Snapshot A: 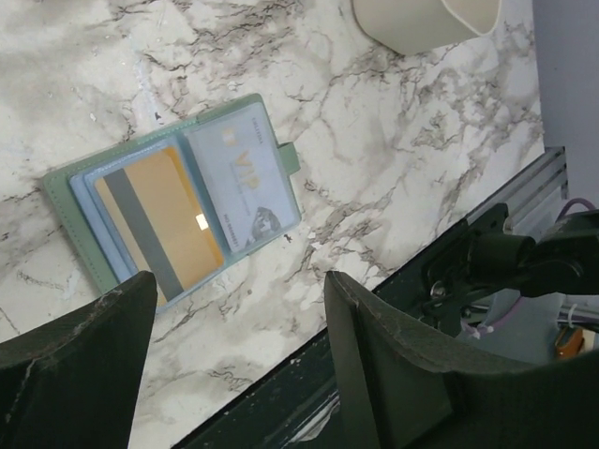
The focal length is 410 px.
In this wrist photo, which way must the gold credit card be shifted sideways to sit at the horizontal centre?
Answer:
Right.
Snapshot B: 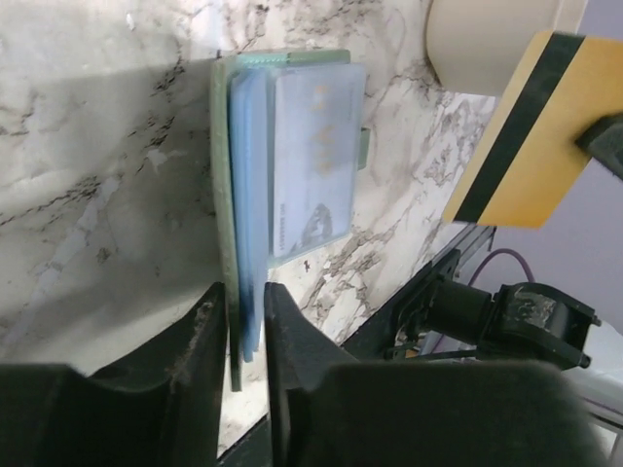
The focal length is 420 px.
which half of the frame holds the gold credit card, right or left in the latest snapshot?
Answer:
Right.
